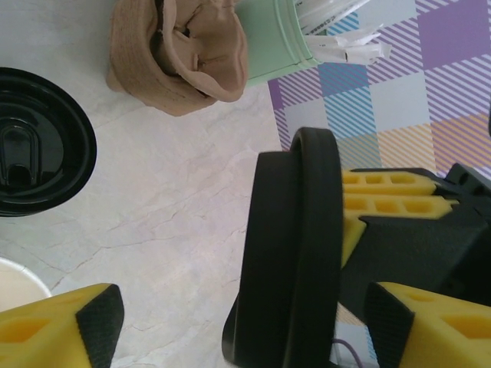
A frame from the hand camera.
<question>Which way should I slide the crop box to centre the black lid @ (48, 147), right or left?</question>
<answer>Left.</answer>
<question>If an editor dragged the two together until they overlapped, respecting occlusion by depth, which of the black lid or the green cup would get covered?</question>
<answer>The green cup.</answer>
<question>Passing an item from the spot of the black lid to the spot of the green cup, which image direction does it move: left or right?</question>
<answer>Right.</answer>
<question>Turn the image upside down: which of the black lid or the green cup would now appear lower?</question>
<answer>The green cup.</answer>
